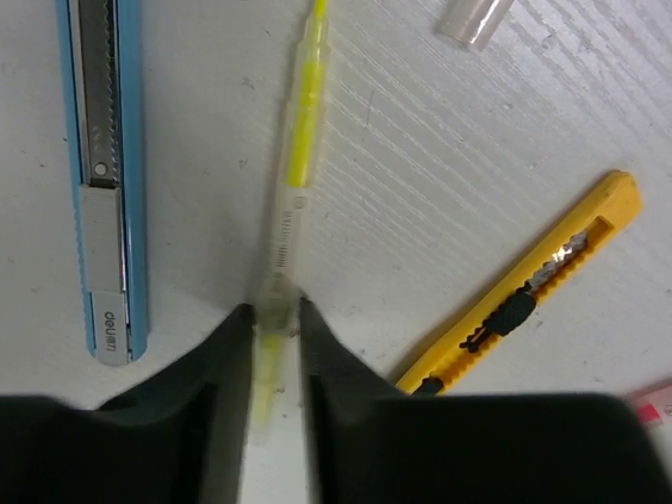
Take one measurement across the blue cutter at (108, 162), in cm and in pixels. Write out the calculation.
Real size ≈ 1.9 cm
Opposite edges: (69, 165), (144, 160)
Size in the image = sqrt((144 - 69)^2 + (165 - 160)^2) = 75 px
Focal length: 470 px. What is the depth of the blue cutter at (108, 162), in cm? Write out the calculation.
Depth = focal length * real size / size in the image = 470 * 1.9 / 75 = 11.9 cm
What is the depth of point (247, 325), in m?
0.123
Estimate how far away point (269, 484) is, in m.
0.194
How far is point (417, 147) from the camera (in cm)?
12.3
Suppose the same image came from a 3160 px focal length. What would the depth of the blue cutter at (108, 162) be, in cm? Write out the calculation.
Depth = focal length * real size / size in the image = 3160 * 1.9 / 75 = 80.1 cm
